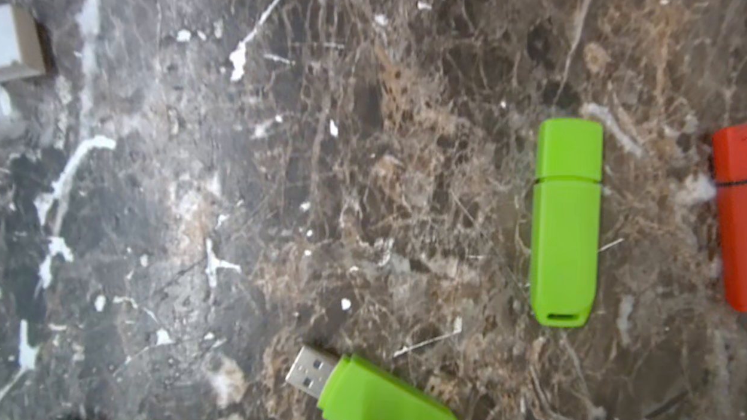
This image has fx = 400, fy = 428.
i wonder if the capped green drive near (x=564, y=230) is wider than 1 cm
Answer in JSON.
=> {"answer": true}
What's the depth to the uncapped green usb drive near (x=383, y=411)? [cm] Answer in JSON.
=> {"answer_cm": 12.2}
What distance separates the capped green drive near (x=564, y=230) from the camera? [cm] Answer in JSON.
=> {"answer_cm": 12.2}
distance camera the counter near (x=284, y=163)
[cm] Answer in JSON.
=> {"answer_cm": 12.5}
